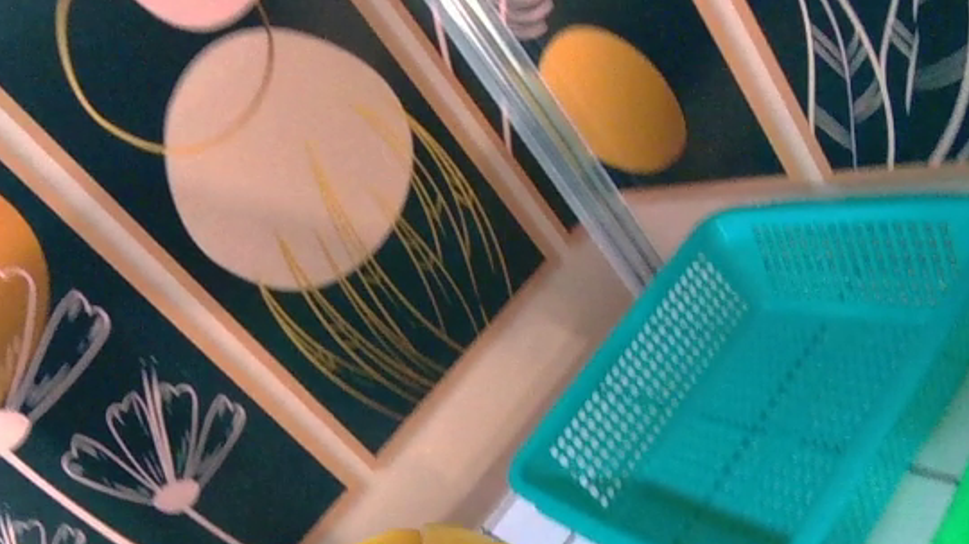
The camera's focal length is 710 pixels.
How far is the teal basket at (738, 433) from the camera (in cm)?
55.9
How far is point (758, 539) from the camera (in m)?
0.529
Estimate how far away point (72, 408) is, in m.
0.627
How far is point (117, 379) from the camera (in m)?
0.642
